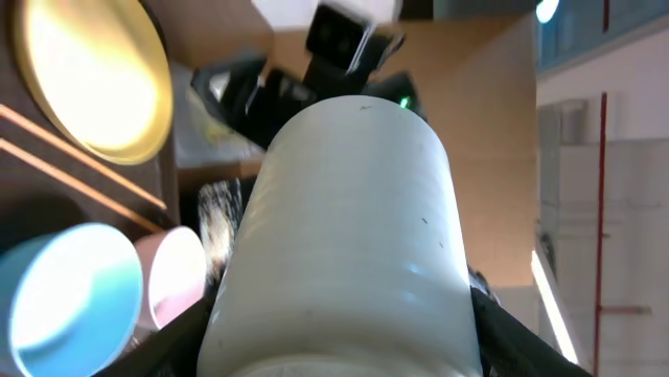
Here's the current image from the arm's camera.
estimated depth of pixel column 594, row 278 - 274.9 cm
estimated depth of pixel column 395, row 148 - 9.4 cm
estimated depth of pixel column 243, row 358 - 6.3 cm
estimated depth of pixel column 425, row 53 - 98.0 cm
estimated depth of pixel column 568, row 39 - 291.6 cm
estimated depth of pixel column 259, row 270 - 7.2 cm
